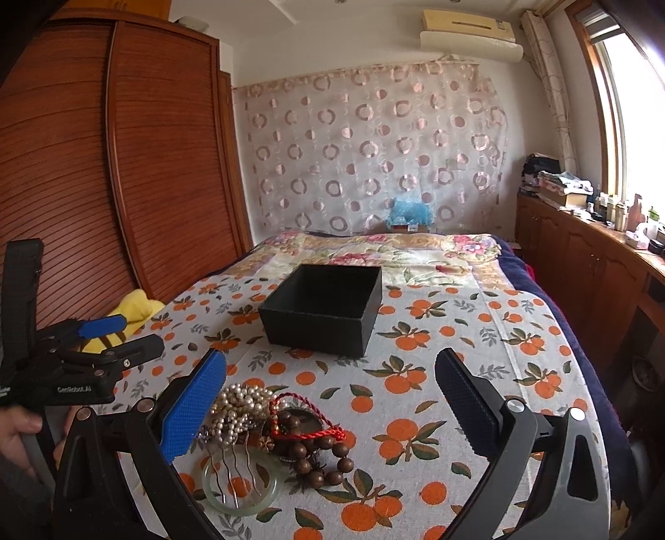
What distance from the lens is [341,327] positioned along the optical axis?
0.876 ft

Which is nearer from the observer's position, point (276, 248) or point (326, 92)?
point (276, 248)

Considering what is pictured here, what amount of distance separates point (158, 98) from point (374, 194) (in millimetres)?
1742

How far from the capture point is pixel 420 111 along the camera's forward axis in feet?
5.30

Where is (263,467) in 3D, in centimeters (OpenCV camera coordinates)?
(-5.8, 16.0, 17.0)

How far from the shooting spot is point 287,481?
15.9 centimetres

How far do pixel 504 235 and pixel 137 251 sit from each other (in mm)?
2505

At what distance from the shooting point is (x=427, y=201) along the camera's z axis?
1.95 m

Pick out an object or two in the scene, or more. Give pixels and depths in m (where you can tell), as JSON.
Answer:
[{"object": "jade bangle", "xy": [239, 494]}, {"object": "floral quilt", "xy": [373, 249], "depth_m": 1.365}]

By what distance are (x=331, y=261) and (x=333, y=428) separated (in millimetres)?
1114

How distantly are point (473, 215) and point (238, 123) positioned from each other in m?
2.26

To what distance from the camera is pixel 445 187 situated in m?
1.85

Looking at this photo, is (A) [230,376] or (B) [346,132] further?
(B) [346,132]

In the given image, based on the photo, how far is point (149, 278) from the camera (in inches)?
33.14

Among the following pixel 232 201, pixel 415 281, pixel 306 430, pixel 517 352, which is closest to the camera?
pixel 306 430

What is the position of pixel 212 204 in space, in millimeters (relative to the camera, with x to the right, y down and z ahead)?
(-624, -400, 1209)

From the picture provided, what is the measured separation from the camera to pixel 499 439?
2.06 inches

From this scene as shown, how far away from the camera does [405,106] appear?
1.63 metres
